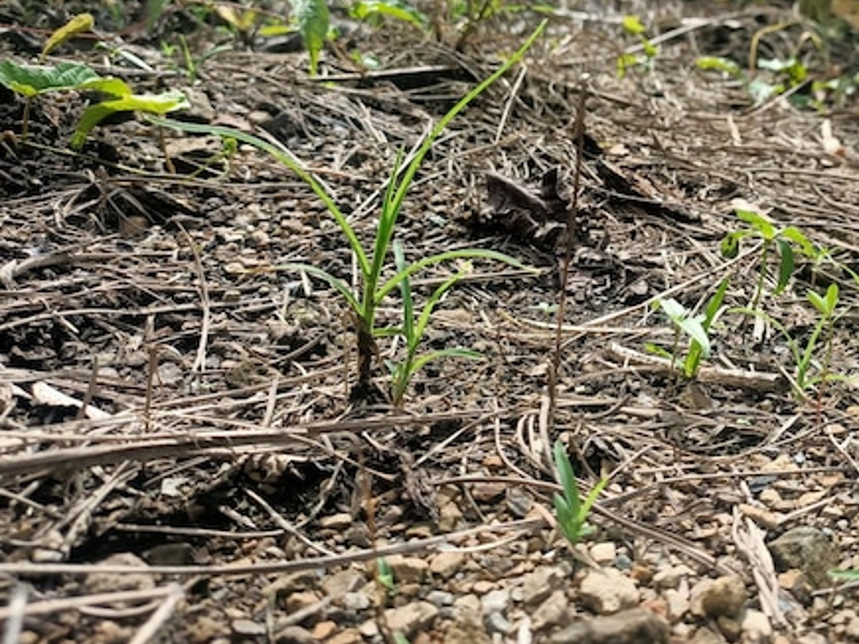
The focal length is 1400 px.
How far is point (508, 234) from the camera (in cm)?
67.4
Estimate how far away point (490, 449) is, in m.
0.526
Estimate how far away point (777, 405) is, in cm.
57.1
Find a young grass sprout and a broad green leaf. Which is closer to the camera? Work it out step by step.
Young grass sprout: pixel (384, 245), depth: about 53.2 cm
Broad green leaf: pixel (125, 107), depth: about 63.8 cm
Comparison: 53.2 < 63.8
Closer to the camera: young grass sprout
